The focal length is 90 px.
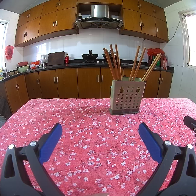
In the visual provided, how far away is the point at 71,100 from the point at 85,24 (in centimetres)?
168.7

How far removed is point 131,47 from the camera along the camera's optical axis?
69.75 inches

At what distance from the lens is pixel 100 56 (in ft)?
6.060

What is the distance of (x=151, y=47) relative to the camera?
1741 millimetres

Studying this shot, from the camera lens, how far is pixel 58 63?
1791 millimetres

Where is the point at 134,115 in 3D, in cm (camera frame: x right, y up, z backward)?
(14.8, -7.1, -35.5)

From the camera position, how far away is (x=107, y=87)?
154.6cm

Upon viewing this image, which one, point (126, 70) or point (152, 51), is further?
point (152, 51)

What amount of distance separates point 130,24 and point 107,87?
4.364 feet

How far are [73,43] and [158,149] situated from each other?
215.0cm

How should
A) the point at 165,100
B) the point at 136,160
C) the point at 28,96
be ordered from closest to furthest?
1. the point at 136,160
2. the point at 165,100
3. the point at 28,96

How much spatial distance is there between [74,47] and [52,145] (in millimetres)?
2086

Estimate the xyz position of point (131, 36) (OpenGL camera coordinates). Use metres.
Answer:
(0.756, 1.410, -1.659)

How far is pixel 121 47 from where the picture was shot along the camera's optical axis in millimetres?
1774

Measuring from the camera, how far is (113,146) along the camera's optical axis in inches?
8.70

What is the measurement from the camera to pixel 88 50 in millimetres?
1790

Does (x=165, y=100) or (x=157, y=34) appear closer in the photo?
(x=165, y=100)
